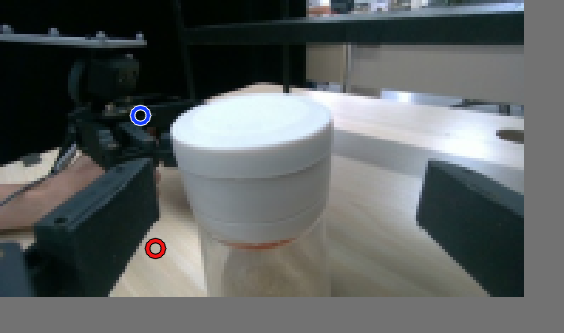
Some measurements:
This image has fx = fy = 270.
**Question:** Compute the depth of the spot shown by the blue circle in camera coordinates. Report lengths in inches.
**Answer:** 7.9 inches

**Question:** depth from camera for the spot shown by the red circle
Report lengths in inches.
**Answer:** 9.4 inches

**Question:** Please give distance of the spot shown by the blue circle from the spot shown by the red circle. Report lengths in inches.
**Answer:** 4.7 inches

